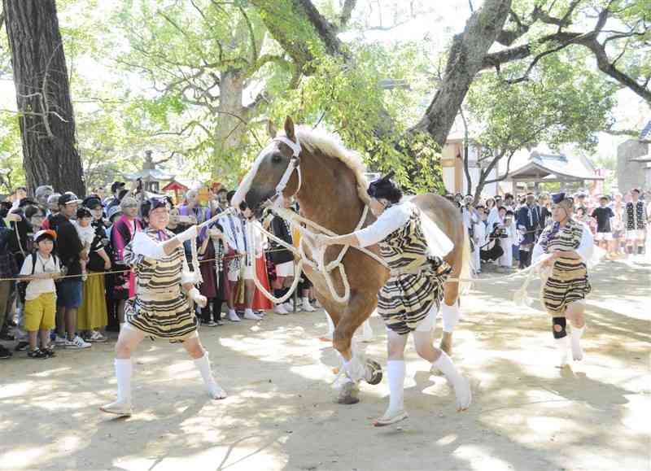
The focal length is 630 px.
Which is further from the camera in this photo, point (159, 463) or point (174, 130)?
point (174, 130)

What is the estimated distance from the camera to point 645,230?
18469 mm

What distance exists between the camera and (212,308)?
386 inches

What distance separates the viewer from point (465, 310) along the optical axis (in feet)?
33.3

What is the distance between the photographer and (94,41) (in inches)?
605

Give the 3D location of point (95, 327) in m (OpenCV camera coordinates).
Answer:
(-3.09, 1.23, 8.43)

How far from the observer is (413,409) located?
505 centimetres

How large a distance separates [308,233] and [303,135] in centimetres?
87

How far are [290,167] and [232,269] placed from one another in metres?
5.25

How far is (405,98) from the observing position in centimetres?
2209

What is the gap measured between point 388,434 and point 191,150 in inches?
219

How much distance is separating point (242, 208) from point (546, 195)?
17.2m

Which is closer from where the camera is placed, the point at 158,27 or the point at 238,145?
the point at 238,145

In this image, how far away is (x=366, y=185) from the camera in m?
5.45

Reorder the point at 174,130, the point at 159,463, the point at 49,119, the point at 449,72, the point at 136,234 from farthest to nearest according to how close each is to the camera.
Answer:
the point at 174,130
the point at 449,72
the point at 49,119
the point at 136,234
the point at 159,463

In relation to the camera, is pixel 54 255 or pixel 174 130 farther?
pixel 174 130

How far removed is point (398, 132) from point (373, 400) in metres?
5.17

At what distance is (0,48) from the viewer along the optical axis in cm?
1947

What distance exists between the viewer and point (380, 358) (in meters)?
6.94

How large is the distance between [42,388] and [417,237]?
3.97m

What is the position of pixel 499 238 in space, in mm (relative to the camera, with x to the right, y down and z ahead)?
(4501, 84, 16266)

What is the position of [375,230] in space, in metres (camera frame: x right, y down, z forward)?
(0.35, -0.03, 4.37)

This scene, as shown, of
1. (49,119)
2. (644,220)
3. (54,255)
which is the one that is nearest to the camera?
(54,255)
